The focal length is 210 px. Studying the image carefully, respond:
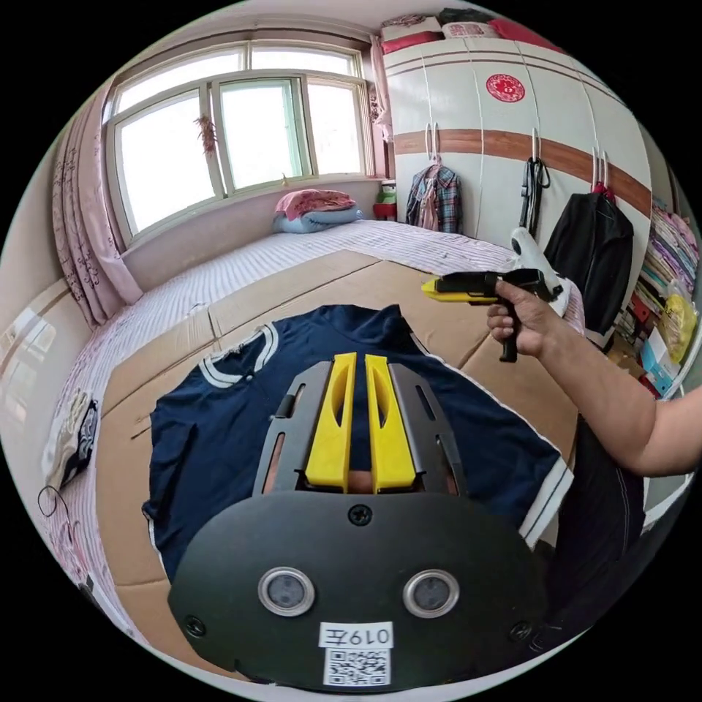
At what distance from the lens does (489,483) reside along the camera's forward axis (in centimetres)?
26.0

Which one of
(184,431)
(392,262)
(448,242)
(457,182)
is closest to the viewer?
(184,431)

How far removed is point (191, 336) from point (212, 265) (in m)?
1.27

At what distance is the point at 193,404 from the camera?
43.6cm

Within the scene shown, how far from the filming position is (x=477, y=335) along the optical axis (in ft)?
1.73

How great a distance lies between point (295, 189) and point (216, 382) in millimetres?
2571

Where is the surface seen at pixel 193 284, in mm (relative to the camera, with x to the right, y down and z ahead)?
(-1220, -532, 1224)

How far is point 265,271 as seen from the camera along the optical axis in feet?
3.69

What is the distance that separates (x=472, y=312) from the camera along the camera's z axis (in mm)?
604

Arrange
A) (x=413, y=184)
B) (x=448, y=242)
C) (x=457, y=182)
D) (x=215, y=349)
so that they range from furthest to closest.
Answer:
1. (x=413, y=184)
2. (x=457, y=182)
3. (x=448, y=242)
4. (x=215, y=349)

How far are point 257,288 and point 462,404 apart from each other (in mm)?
946

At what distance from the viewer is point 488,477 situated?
0.27 meters

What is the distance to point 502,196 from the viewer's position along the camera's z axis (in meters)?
1.42

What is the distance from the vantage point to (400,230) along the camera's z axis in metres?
1.51

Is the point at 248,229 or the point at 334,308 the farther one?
the point at 248,229

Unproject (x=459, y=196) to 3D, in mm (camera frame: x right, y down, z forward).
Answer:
(1172, -1765, 1707)

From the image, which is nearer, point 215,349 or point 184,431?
point 184,431

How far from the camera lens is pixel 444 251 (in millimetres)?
1140

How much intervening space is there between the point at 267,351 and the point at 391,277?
0.58 metres

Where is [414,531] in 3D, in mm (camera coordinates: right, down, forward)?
(16, 47, 42)

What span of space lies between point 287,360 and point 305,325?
0.16m

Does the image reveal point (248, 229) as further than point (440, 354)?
Yes

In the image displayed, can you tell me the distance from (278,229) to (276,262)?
117.7 cm
